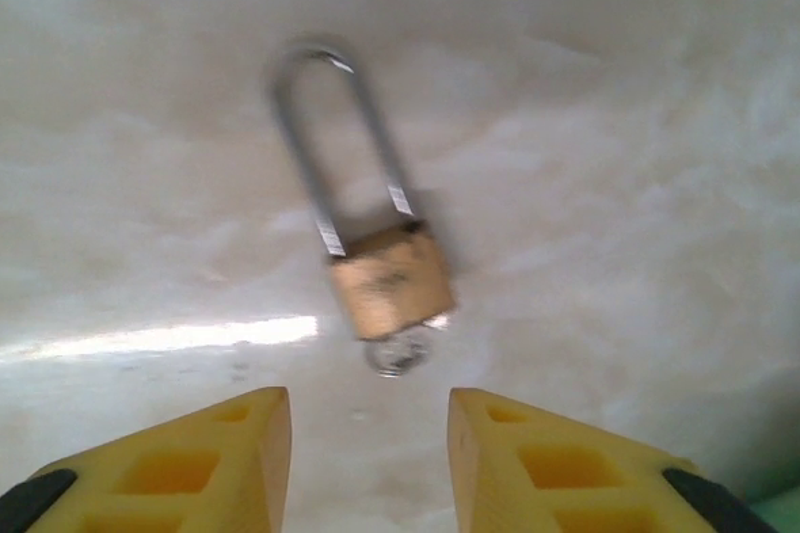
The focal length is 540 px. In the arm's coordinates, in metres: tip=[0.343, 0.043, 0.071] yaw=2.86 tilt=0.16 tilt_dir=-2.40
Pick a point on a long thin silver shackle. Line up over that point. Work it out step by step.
Long thin silver shackle: pixel (400, 200)
Going straight down, the gripper lands at: (351, 285)
Gap right in the image ≈ 0.015 m
Gap up in the image ≈ 0.020 m
Image right, in the arm's axes = (cos(yaw), sin(yaw)) = (cos(2.86), sin(2.86)) = (-0.961, 0.278)
Image up, in the arm's axes = (-sin(yaw), cos(yaw)) = (-0.278, -0.961)
Move = gap right × image right + gap up × image up = 0.015 × (-0.961, 0.278) + 0.020 × (-0.278, -0.961) = (-0.020, -0.015) m
New position = tip + move = (0.343, 0.043) + (-0.020, -0.015) = (0.323, 0.028) m
Distance to move = √((-0.020)² + (-0.015)²) = 0.025 m
Already lined up (within 0.02 m)? 0.025 ≥ 0.02, so no
